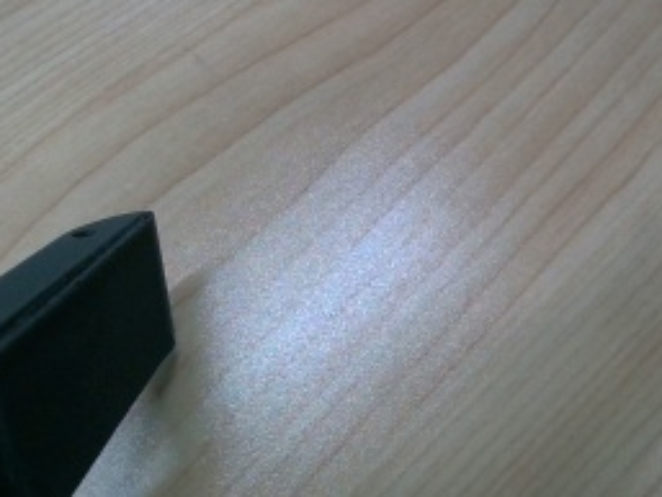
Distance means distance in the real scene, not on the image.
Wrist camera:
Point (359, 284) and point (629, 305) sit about 50 millimetres from each other.
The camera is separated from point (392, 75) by 119 millimetres.
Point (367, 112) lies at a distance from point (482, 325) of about 50 millimetres.
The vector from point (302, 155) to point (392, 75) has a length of 27 millimetres.
